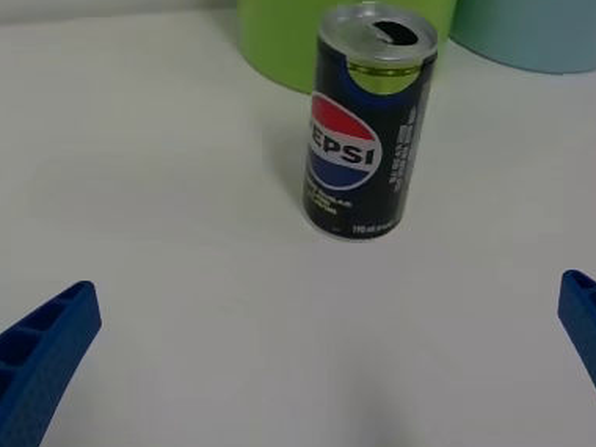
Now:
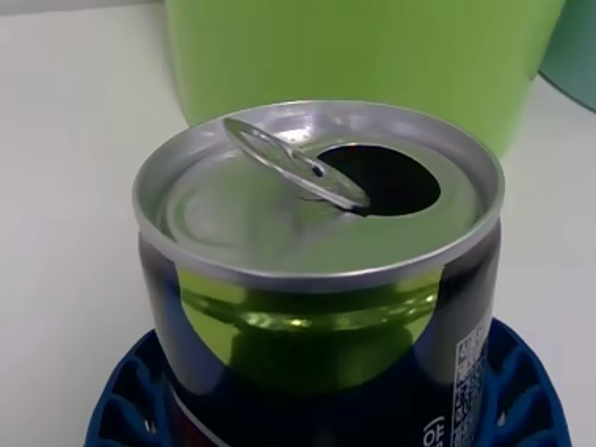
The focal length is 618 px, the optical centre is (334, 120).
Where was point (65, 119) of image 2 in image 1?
[177, 66]
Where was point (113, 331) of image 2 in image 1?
[238, 149]
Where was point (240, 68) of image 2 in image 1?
[293, 19]
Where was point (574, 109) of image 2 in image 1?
[475, 58]
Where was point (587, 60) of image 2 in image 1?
[479, 27]
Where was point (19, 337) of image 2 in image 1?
[190, 152]
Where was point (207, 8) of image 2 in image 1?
out of view
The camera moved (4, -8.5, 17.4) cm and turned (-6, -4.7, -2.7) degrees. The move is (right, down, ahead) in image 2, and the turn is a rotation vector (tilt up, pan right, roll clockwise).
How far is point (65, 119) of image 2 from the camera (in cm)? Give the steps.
In image 1: (177, 66)
Lens distortion: small
Without the rotation = (177, 66) rotated by (6, 4.7, 2.7) degrees = (232, -5)
Disparity in x = 232 − 65 = 167 px
Pixels from centre = 232 − 334 = -102 px
Depth = (focal length × move right − pixels from centre × move ahead) / disparity = (618 × 4 − (-102) × 17.4) / 167 = (2472 − (-1774.8)) / 167 = 4246.8 / 167 = 25.4 cm
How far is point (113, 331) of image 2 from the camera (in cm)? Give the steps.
In image 1: (238, 149)
Lens distortion: small
Without the rotation = (238, 149) rotated by (6, 4.7, 2.7) degrees = (290, 81)
Disparity in y = 81 − 331 = -250 px
Pixels from centre = 81 − 120 = -39 px
Depth = (focal length × move down − pixels from centre × move ahead) / disparity = (618 × (-8.5) − (-39) × 17.4) / (-250) = (-5253 − (-678.6)) / (-250) = -4574.4 / (-250) = 18.3 cm
